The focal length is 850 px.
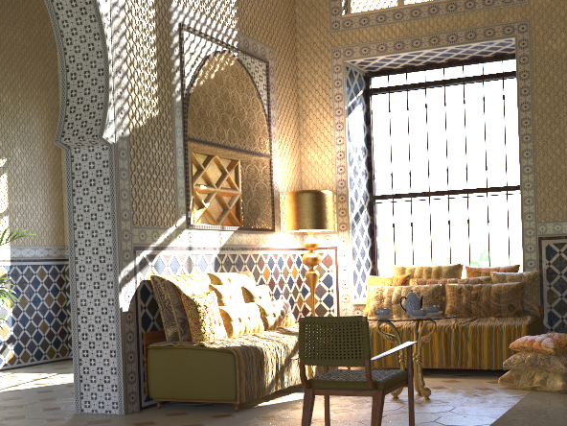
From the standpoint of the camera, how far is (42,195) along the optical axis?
1619cm

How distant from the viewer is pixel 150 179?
34.6 feet

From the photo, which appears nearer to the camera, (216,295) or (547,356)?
(547,356)

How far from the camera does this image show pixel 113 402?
32.1 ft

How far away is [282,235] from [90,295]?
430 centimetres

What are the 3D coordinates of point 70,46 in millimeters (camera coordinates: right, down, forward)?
(-2455, -1910, 10168)

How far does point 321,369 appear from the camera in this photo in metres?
11.4

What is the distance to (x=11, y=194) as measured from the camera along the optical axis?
15.5m

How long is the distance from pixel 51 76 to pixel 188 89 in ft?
20.2

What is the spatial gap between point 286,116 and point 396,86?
2.09 m

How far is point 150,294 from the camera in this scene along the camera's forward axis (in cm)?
1038

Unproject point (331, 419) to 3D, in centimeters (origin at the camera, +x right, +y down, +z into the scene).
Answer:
(51, 219, 884)

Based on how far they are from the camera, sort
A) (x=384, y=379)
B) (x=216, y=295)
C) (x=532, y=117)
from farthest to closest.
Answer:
(x=532, y=117), (x=216, y=295), (x=384, y=379)

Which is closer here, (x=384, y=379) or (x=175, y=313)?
(x=384, y=379)

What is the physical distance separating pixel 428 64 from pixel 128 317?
7220 millimetres

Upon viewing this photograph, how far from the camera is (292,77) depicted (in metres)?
14.3

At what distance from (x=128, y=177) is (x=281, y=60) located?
469 centimetres

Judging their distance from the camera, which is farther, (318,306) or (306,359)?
(318,306)

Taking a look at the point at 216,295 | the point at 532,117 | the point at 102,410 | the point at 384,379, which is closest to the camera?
the point at 384,379

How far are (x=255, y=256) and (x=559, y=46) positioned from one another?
5.50 meters

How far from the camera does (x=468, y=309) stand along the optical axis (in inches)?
480

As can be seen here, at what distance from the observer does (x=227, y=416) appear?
9306mm

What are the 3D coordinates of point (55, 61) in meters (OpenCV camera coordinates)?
(-4.34, -2.86, 16.77)
